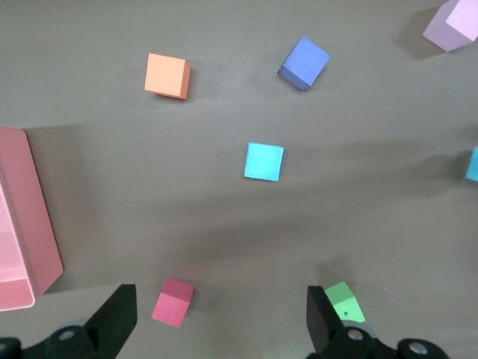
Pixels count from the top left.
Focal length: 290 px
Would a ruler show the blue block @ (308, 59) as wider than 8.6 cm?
no
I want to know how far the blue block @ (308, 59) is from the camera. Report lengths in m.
0.475 m
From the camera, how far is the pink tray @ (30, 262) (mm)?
502 mm
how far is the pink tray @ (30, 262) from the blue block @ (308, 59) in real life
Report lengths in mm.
588 mm
